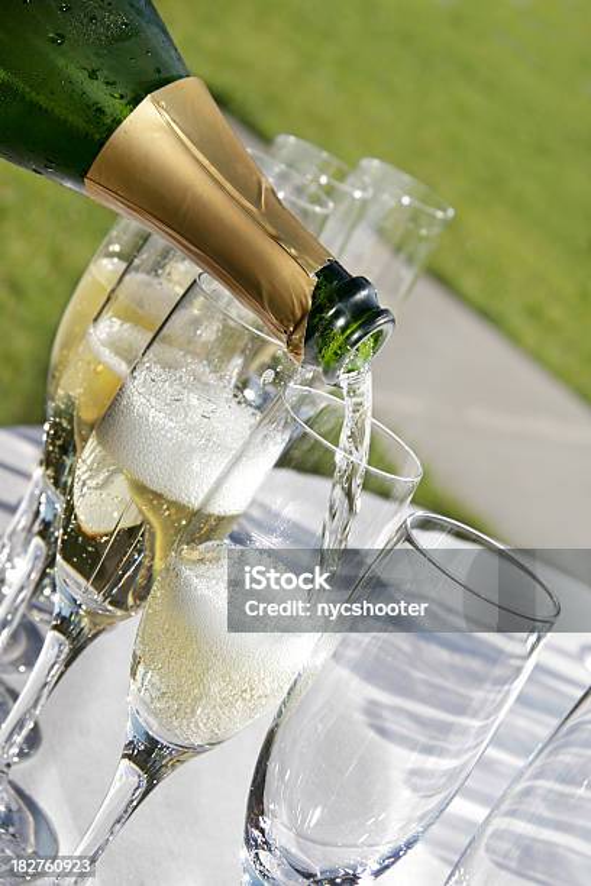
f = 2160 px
How far does the camera sit from point column 100, row 65? 77.7 cm
Checking: how far is the gold foil bottle wrapper near column 210, row 204 from my camera right now? 71.3 cm
dist point column 429, row 594 to the gold foil bottle wrapper near column 210, row 204? 15.8 cm
